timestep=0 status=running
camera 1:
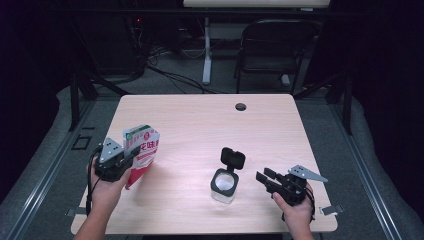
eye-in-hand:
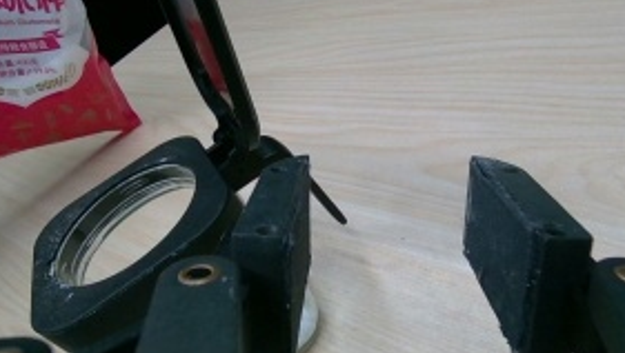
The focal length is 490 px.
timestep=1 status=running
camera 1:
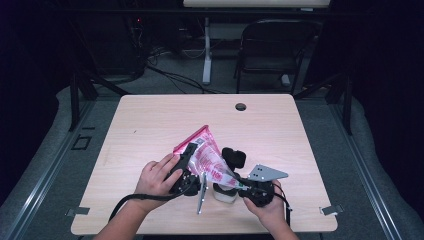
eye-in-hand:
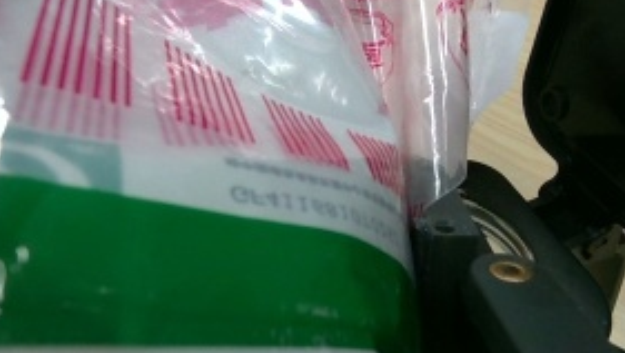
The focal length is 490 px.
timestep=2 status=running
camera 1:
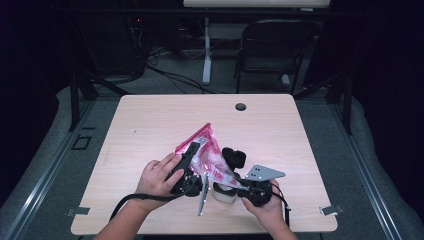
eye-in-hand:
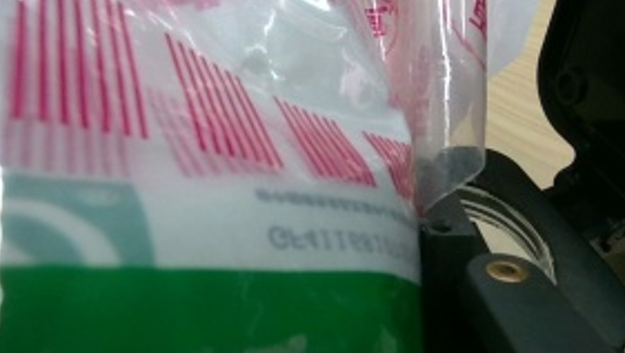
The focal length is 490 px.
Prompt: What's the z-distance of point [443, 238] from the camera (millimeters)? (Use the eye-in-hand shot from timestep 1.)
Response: Somewhere near 79 mm.

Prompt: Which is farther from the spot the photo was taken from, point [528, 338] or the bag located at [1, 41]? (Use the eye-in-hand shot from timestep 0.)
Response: Farther: the bag located at [1, 41]

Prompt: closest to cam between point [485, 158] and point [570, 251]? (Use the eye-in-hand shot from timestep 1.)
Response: The closer one is point [570, 251].

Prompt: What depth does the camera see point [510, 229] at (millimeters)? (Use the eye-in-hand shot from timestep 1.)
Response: Somewhere near 115 mm.

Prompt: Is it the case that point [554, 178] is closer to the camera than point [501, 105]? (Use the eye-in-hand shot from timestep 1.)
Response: Yes.

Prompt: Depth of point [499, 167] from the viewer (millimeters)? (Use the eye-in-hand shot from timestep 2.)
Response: It's 131 mm away.

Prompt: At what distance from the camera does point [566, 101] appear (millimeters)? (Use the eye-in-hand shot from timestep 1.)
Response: Approximately 129 mm.

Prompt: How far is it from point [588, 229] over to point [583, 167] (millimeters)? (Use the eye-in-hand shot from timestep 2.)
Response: Around 18 mm.

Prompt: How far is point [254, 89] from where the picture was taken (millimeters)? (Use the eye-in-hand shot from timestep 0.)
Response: Its depth is about 407 mm.

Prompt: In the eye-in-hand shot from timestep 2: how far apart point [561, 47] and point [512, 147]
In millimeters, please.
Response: 138 mm

